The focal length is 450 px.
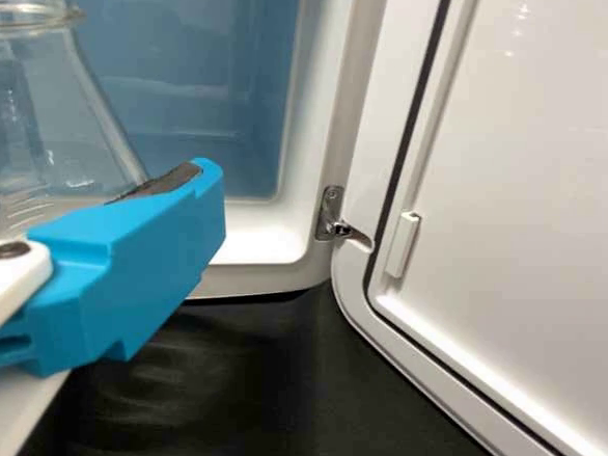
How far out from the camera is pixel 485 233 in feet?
0.625

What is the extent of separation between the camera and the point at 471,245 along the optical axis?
0.196 meters

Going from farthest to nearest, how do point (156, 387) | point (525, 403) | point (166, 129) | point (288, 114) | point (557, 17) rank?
point (166, 129)
point (288, 114)
point (156, 387)
point (525, 403)
point (557, 17)

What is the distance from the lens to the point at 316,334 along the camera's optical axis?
25.4cm

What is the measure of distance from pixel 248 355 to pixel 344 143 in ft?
0.401

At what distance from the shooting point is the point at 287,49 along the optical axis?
1.008 ft

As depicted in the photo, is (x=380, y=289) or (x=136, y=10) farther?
(x=136, y=10)

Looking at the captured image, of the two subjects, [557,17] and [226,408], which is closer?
[557,17]

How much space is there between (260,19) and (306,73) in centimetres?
14.6

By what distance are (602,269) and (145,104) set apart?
373mm

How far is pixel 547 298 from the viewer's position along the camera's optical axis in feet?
0.576

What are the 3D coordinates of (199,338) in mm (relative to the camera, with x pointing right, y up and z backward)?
(-56, -59, -240)

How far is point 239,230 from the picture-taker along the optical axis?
0.294m

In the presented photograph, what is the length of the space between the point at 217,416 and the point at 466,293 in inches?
4.86

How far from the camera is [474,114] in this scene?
7.29 inches

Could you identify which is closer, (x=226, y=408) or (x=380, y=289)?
(x=226, y=408)

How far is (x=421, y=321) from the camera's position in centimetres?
22.3

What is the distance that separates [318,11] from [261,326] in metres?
0.177

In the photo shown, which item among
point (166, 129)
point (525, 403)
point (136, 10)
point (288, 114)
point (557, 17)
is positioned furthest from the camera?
point (166, 129)

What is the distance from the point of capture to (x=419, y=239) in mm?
217

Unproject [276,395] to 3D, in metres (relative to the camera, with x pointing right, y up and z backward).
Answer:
(-0.013, -0.080, -0.215)

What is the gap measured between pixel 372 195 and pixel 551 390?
0.112m

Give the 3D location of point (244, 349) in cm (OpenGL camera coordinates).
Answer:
(-3.2, -6.4, -23.8)
